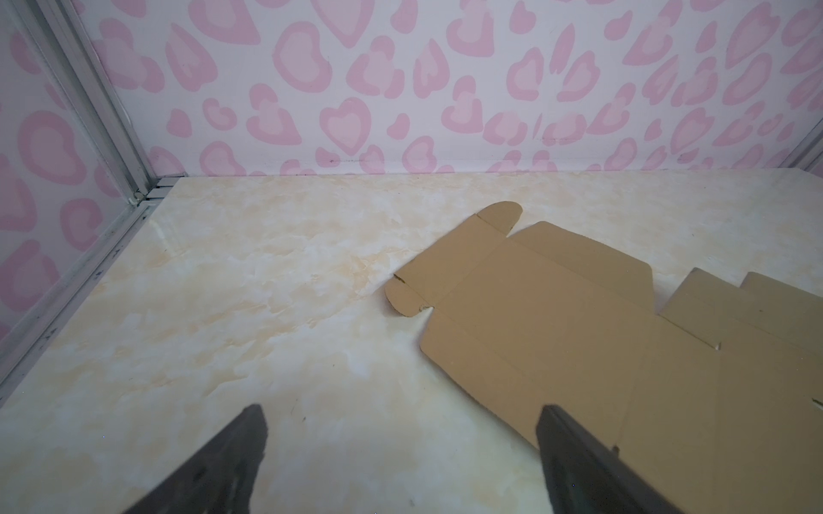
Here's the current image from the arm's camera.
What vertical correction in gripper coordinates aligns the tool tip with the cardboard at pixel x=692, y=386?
Down 0.097 m
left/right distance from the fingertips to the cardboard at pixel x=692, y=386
Right 0.230 m
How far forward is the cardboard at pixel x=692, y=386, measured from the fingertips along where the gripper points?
Approximately 0.094 m
